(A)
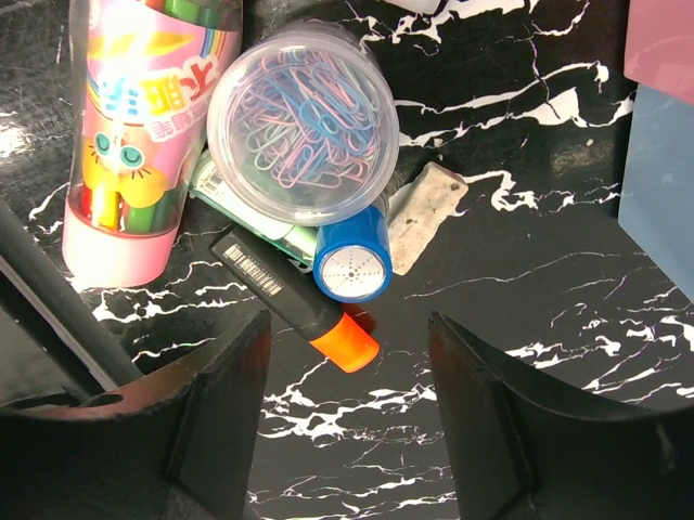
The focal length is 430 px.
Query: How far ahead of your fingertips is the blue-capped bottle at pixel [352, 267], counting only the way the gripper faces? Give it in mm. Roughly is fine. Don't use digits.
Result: eleven millimetres
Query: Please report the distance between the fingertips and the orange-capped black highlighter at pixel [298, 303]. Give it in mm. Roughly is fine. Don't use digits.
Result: seventy-one millimetres
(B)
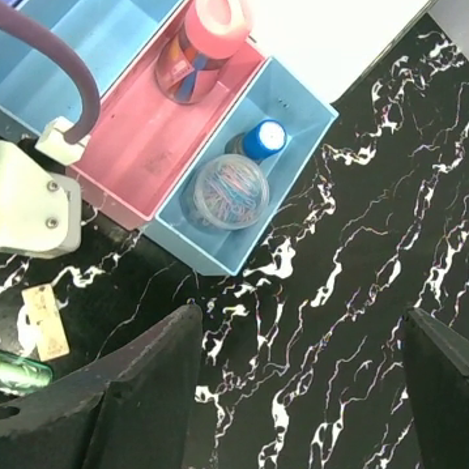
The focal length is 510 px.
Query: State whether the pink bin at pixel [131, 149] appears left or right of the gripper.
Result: left
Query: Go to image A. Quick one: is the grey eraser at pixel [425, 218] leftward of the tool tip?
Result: no
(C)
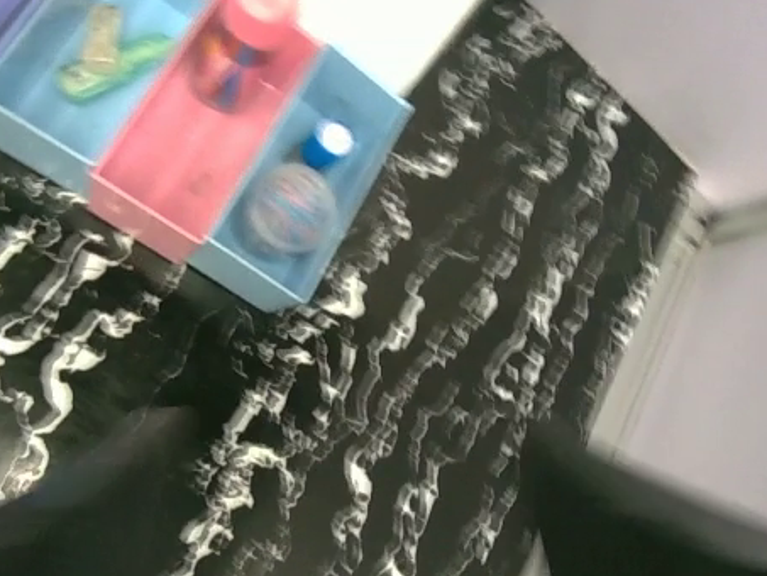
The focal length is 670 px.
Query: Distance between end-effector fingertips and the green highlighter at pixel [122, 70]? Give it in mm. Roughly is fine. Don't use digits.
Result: three hundred ninety-six millimetres
